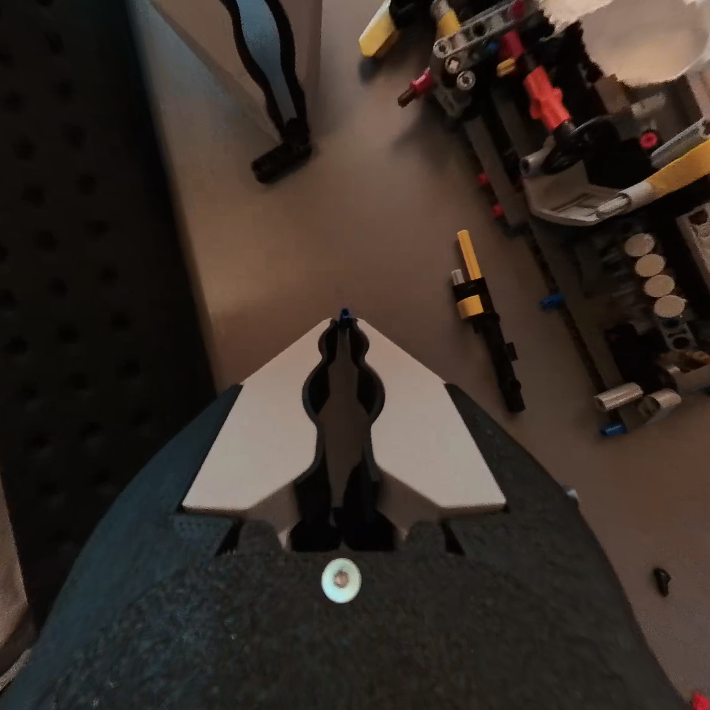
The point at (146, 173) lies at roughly 0.151 metres from the camera.
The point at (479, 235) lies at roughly 0.158 metres from the camera.
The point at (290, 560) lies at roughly 0.052 metres from the camera.
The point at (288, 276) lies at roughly 0.160 metres from the camera.
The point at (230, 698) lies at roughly 0.039 metres from the camera.
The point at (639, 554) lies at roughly 0.154 metres from the camera.
